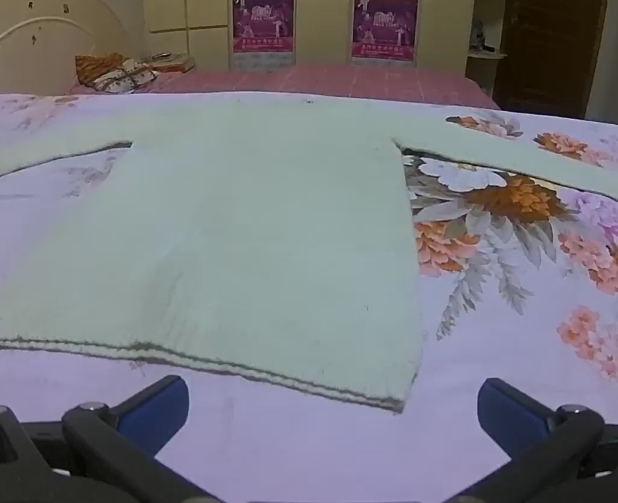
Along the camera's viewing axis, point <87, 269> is 353 mm out.
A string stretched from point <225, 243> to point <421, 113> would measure 454 mm.
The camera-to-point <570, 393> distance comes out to 243 mm.
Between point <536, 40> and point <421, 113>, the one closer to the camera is point <421, 113>.
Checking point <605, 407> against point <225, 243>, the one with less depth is point <605, 407>.
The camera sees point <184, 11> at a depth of 2440 mm.
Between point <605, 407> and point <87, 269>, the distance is 414 mm.
